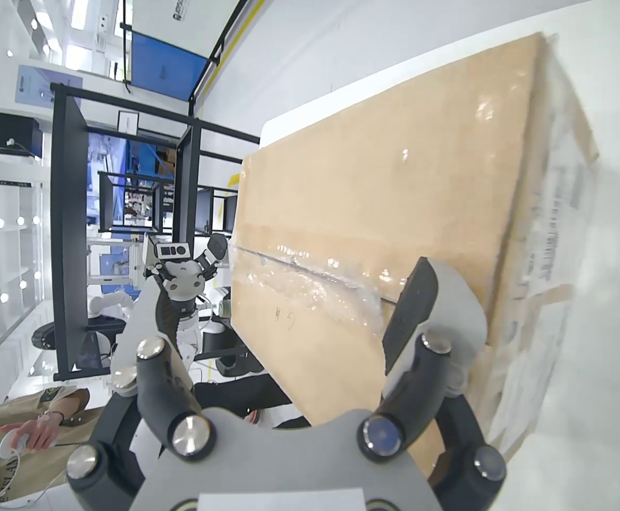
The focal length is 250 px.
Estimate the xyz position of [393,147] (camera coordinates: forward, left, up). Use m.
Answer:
(0.132, -0.043, 0.055)

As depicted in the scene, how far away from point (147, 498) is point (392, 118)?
0.542 feet

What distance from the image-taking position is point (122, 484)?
2.08 inches

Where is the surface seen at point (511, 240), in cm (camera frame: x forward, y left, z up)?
(8.7, -6.9, 0.5)

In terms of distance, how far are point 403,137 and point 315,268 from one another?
11.1 centimetres

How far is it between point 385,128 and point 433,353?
117mm

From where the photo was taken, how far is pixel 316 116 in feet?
1.534

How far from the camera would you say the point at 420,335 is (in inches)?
2.82

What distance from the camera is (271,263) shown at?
0.274m

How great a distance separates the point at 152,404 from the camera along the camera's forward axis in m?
0.059

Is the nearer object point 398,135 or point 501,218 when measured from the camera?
point 501,218

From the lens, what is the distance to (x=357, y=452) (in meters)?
0.054

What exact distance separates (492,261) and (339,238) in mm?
94

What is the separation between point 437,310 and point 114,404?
3.68 inches

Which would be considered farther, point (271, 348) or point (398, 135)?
point (271, 348)

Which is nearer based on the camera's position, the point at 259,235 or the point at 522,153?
the point at 522,153

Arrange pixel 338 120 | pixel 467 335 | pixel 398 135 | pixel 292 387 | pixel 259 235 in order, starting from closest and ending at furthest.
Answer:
pixel 467 335
pixel 398 135
pixel 338 120
pixel 292 387
pixel 259 235

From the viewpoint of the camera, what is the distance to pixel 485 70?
0.091 m

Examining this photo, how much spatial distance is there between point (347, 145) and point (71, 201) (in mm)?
861

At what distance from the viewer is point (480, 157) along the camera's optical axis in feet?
0.306

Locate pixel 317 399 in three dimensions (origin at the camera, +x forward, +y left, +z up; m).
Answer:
(0.200, -0.005, -0.113)

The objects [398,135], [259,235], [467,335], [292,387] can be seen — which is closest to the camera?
[467,335]

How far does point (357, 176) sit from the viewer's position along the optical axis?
15.6 cm
